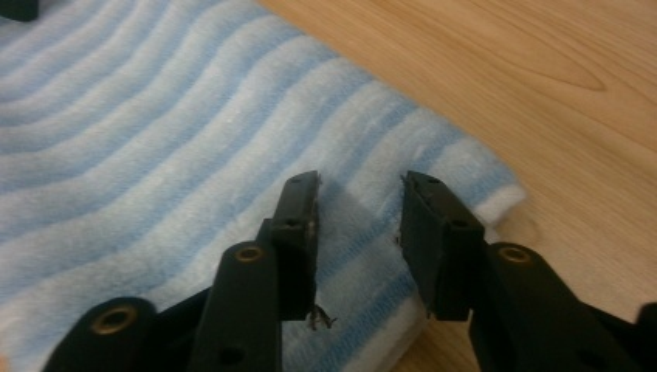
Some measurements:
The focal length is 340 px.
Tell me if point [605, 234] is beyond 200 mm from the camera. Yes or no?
No
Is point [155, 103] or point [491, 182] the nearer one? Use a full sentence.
Comparing point [155, 103] and point [491, 182], the smaller distance from the camera belongs to point [491, 182].
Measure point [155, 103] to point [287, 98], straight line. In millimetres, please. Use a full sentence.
Measured point to point, point [155, 103] and point [287, 98] are 51 mm apart.
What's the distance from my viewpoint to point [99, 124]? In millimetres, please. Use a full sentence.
The range from the camera to point [99, 124] is 125 mm.
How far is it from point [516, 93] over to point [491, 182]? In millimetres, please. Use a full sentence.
Measured point to point, point [516, 93] and point [491, 182] are 58 mm apart.
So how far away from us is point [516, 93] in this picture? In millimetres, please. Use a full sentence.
The z-distance from the camera to point [516, 93] is 130 mm.
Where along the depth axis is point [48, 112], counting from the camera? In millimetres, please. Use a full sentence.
Point [48, 112] lies at roughly 131 mm from the camera.
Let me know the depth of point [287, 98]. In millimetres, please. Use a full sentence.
The camera depth at point [287, 98] is 127 mm.
